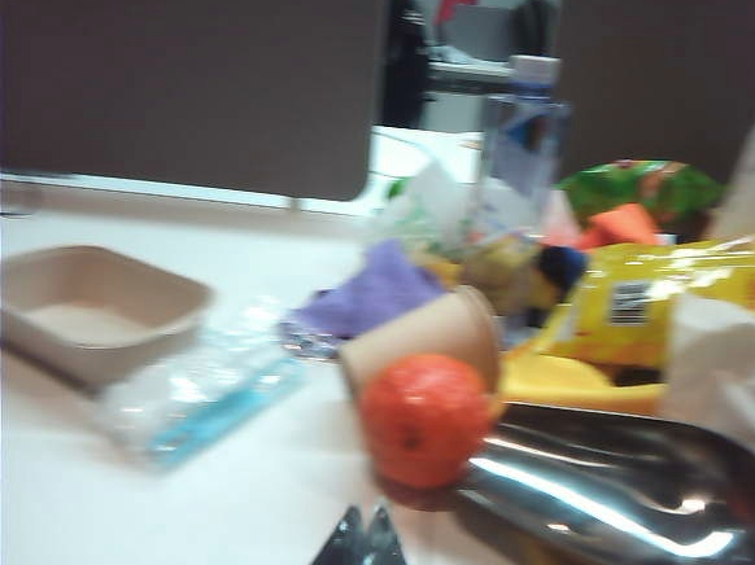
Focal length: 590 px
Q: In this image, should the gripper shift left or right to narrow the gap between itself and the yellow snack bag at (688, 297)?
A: right
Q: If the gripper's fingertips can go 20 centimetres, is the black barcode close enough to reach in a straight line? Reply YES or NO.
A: NO
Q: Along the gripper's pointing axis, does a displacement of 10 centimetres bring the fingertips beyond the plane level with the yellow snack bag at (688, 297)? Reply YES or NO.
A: NO
